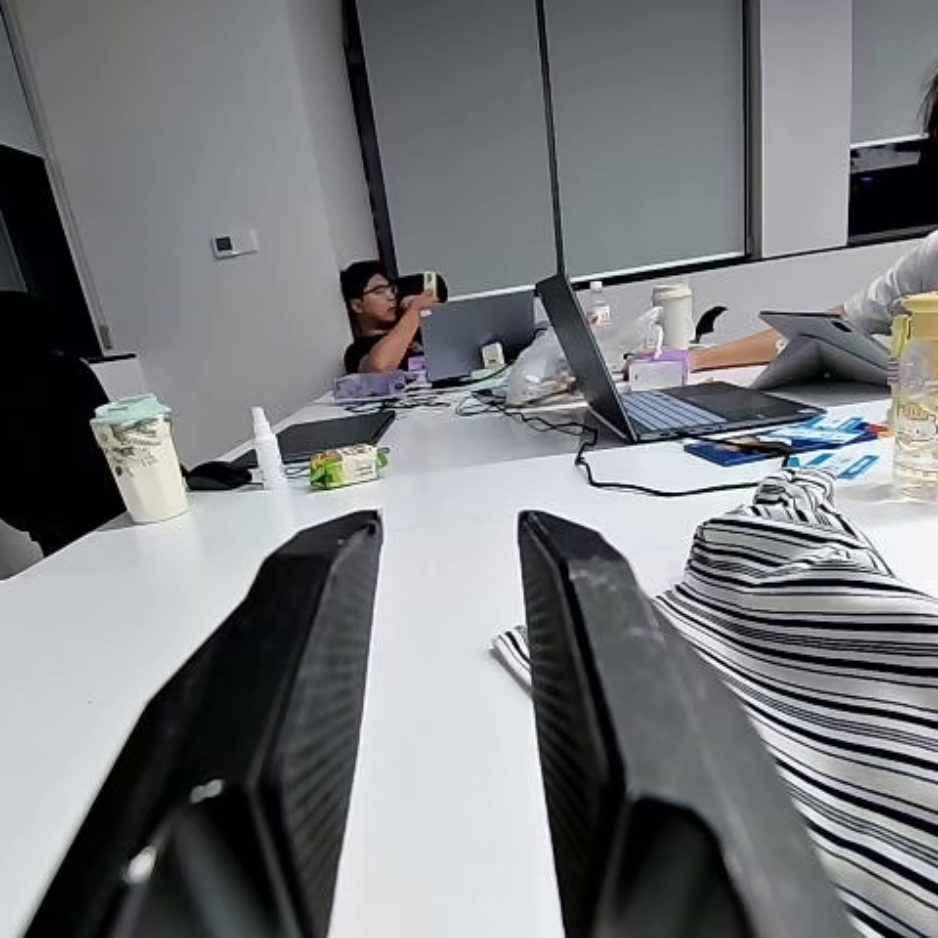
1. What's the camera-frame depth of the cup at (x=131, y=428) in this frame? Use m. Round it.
0.67 metres, roughly.
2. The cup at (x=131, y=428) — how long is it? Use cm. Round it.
I make the cup at (x=131, y=428) about 14 centimetres.
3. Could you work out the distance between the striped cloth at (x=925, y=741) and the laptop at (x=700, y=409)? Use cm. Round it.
roughly 69 centimetres
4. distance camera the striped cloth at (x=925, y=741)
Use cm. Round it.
Looks like 22 centimetres.
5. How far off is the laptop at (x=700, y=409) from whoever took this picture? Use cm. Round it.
It's about 86 centimetres away.
